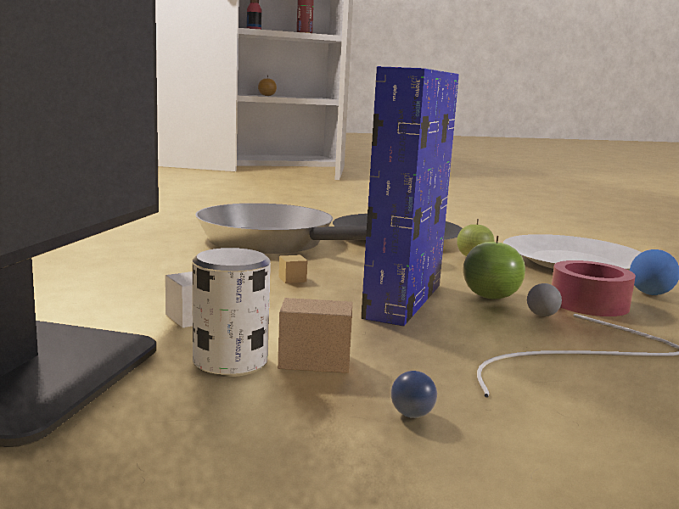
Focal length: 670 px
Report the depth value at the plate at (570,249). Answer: 121.7 centimetres
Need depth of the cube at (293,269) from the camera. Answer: 94.2 centimetres
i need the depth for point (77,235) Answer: 66.7 centimetres
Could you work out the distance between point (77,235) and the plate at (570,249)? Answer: 87.4 centimetres
